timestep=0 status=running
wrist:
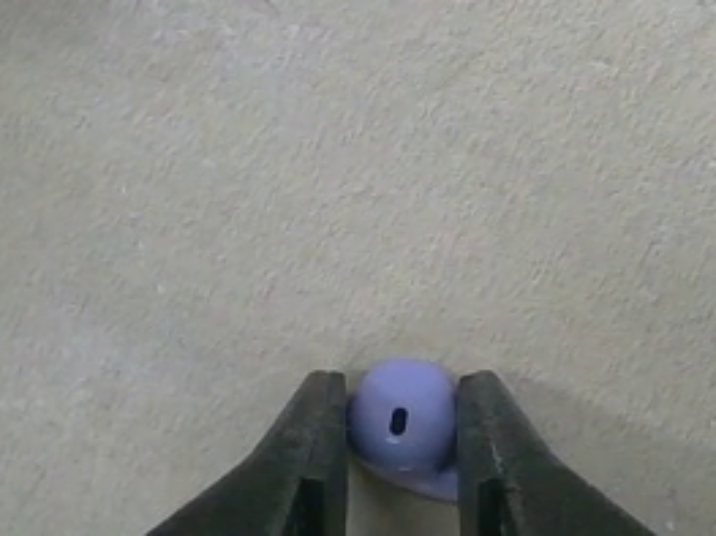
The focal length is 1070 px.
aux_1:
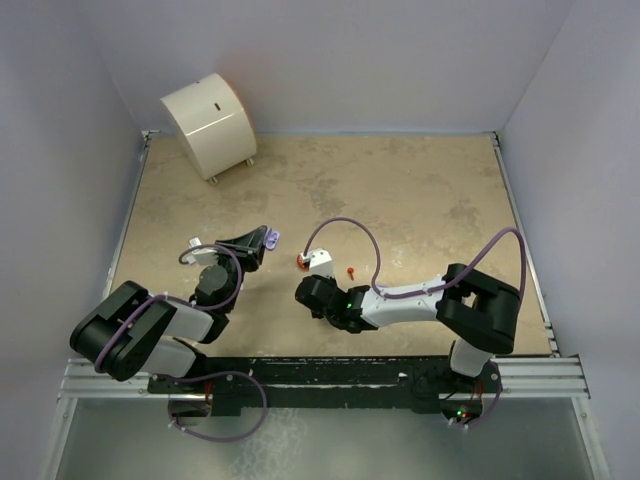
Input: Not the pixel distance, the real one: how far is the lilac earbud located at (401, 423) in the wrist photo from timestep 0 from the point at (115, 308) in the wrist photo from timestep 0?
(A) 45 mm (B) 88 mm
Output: (A)
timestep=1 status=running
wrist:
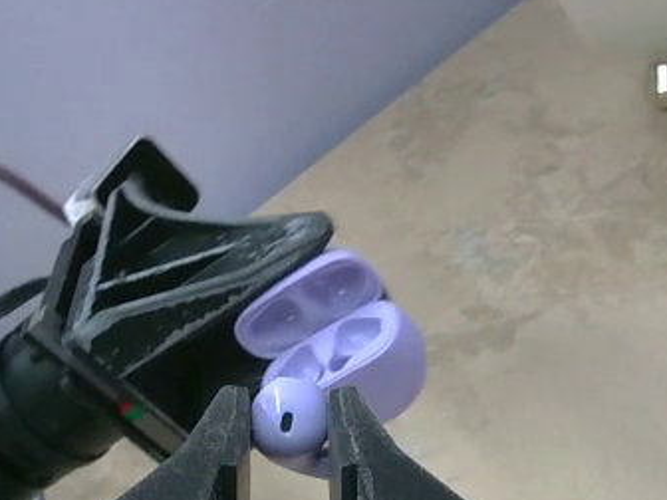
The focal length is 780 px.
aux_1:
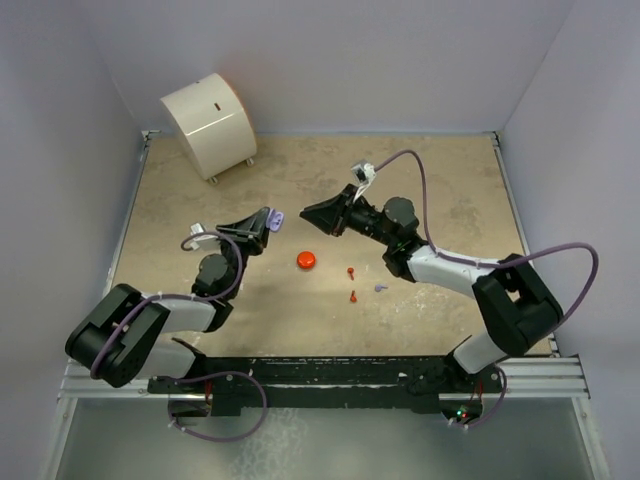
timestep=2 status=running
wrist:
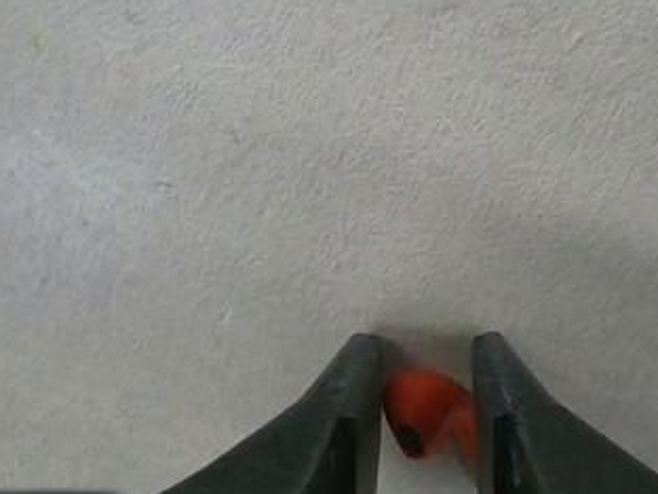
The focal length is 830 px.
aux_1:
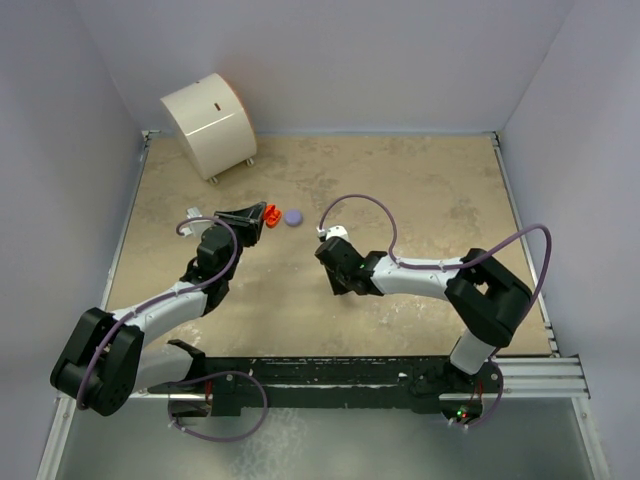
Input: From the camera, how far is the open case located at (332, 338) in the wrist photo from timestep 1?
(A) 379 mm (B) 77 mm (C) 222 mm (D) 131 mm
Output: (C)
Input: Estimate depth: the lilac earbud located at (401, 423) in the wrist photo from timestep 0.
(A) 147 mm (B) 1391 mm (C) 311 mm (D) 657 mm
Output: (A)
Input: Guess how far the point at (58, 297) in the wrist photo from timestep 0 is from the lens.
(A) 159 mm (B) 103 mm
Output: (A)
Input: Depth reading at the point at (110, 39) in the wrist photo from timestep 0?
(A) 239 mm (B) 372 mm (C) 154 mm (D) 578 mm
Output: (C)
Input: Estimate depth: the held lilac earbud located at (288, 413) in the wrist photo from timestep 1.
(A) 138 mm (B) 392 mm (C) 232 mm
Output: (A)
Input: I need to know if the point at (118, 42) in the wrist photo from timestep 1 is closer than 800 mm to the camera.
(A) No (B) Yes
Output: (B)
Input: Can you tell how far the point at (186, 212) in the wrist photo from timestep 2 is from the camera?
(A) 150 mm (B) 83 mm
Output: (A)
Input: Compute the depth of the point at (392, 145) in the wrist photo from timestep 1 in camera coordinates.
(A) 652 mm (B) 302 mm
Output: (A)
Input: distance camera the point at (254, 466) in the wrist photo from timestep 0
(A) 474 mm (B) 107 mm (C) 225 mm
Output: (B)
